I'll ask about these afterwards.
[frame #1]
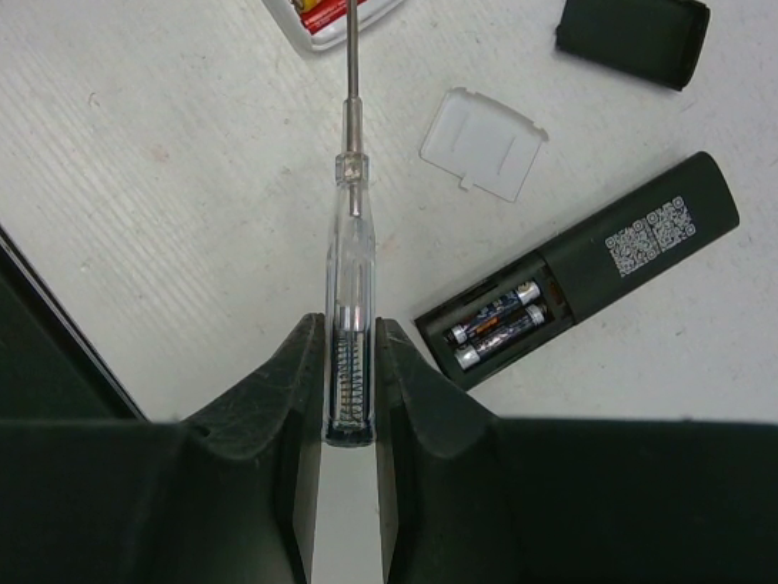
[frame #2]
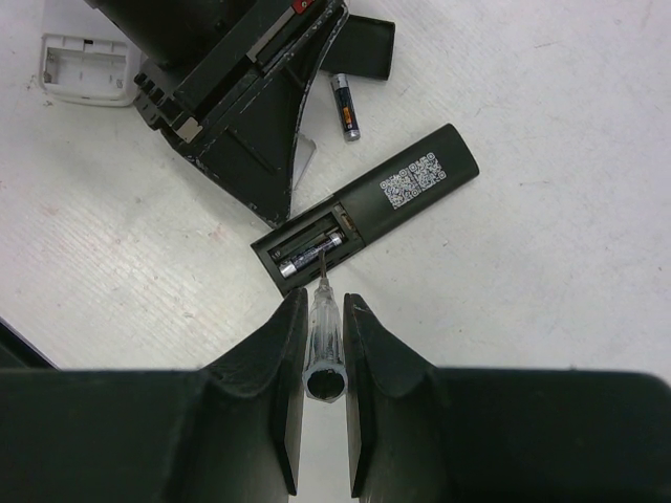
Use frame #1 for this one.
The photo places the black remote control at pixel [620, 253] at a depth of 243 millimetres.
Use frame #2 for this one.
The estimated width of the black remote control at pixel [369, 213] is 38 millimetres.
